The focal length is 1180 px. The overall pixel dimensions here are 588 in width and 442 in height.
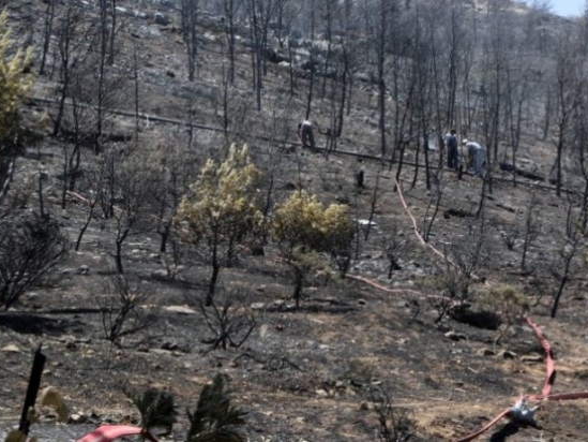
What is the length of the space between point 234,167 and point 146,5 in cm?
5201

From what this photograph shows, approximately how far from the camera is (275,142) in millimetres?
36214

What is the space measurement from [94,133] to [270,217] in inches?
362

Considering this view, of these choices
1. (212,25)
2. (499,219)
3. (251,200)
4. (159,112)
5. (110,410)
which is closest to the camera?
(110,410)

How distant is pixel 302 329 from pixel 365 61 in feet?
176

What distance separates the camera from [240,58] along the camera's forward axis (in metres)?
64.0

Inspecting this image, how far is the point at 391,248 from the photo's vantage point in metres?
27.7

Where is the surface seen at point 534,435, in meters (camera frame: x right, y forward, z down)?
(2.55, 12.51, 2.26)

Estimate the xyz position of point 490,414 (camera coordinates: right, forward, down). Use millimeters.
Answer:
(2153, 12969, 2124)

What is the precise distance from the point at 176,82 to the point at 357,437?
41589 mm

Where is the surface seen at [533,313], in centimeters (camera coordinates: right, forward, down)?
(492, 2424, 190)

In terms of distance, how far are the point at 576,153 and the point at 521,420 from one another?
156 feet

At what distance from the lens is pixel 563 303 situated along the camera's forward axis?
86.0 feet

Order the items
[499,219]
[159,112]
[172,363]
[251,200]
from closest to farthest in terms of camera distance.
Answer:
1. [172,363]
2. [251,200]
3. [499,219]
4. [159,112]

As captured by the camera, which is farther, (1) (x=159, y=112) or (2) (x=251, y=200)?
(1) (x=159, y=112)

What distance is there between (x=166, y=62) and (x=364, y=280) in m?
33.3

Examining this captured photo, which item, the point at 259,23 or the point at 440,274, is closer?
the point at 440,274

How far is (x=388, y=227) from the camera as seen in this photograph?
33322 mm

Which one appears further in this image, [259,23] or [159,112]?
[259,23]

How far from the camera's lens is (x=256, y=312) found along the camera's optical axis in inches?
722

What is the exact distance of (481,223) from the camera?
1339 inches

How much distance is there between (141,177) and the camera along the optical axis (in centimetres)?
2302

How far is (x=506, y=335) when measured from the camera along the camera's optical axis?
64.1ft
